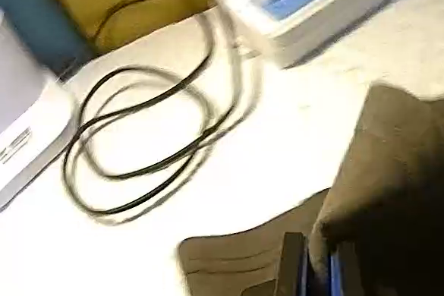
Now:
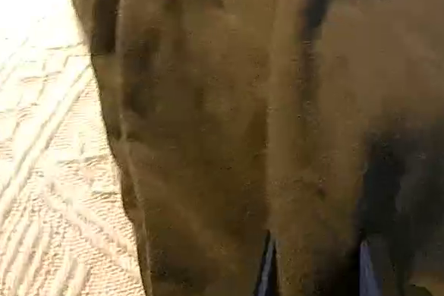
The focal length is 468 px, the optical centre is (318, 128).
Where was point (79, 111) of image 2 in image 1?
out of view
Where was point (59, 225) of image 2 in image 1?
out of view
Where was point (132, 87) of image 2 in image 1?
out of view
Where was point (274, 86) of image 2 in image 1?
out of view
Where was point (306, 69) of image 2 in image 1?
out of view
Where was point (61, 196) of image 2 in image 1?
out of view
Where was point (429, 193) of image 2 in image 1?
out of view
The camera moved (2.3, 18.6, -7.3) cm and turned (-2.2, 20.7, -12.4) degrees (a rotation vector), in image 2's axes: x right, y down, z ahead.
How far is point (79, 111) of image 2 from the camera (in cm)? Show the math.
Match in image 1: out of view, so can't triangulate
Depth by eye ≈ 14.4 cm
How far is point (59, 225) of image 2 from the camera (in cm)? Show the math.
Match in image 1: out of view, so can't triangulate
Depth by eye ≈ 12.0 cm
